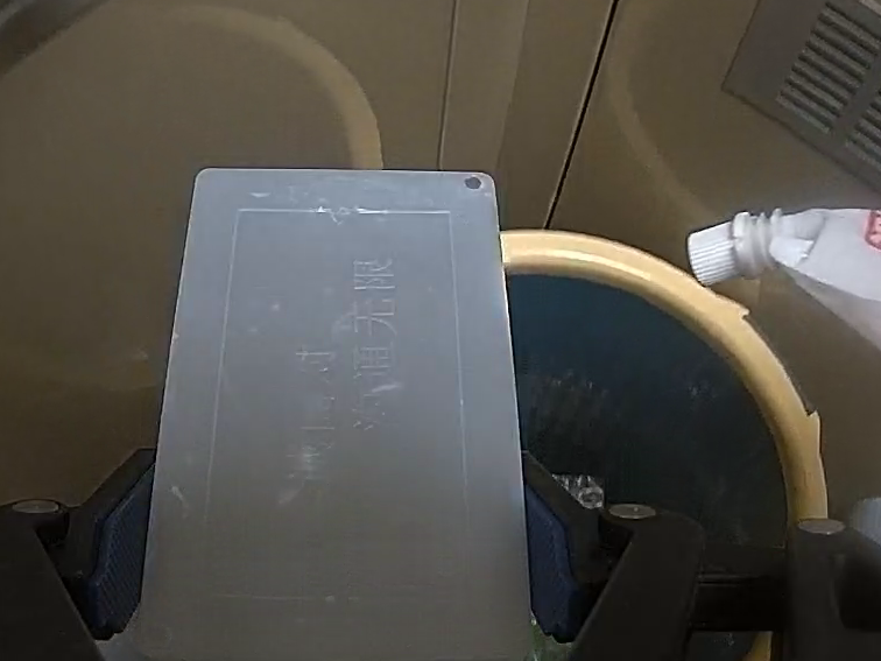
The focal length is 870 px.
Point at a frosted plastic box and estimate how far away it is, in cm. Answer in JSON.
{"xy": [338, 476], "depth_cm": 13.4}
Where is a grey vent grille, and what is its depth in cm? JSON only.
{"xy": [862, 86], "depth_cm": 31.8}
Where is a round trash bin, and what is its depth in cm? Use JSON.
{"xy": [649, 386], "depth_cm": 50.9}
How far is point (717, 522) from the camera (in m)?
0.476
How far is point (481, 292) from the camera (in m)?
0.155
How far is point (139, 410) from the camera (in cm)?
33.9
